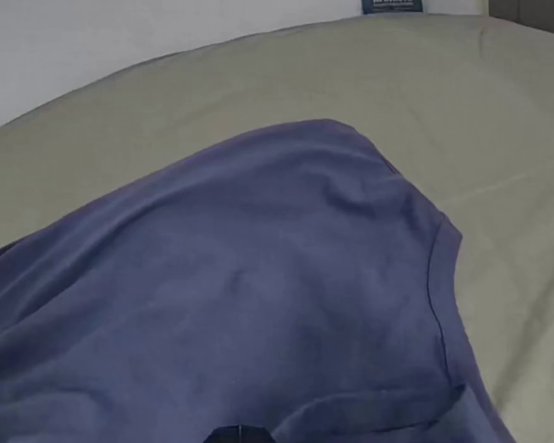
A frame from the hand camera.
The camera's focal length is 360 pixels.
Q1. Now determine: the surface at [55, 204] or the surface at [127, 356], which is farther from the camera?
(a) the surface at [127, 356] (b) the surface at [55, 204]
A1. b

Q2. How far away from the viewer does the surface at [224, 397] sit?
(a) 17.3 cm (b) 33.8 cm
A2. a

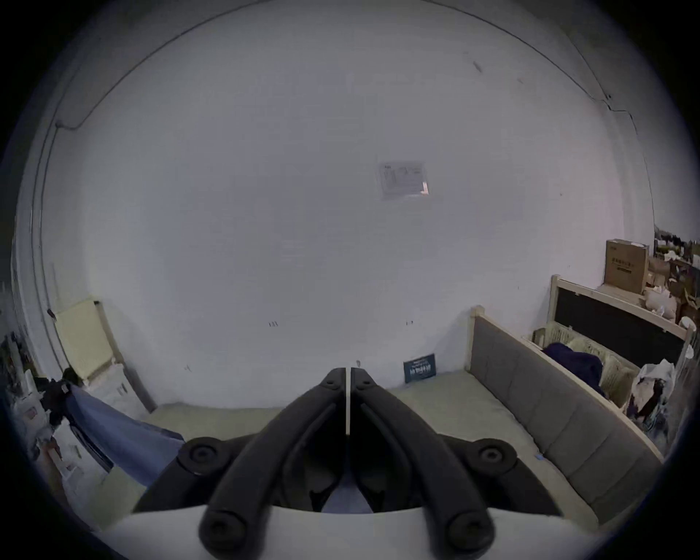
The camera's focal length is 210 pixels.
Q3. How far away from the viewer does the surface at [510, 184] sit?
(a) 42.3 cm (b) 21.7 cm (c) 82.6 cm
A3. c

